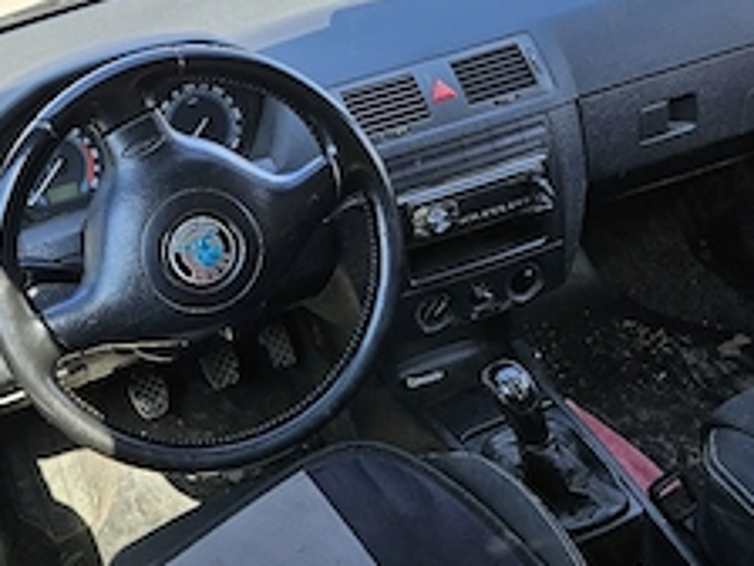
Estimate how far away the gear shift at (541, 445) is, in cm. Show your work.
Opposite edges: (491, 364), (575, 510)
Real size ≈ 17.8 cm
Size in the image = √((575 - 491)² + (510 - 364)²) = 168 px
Focal length ≈ 890 px
Depth = focal length × real size / size in the image = 890 × 17.8 / 168 = 94.3 cm
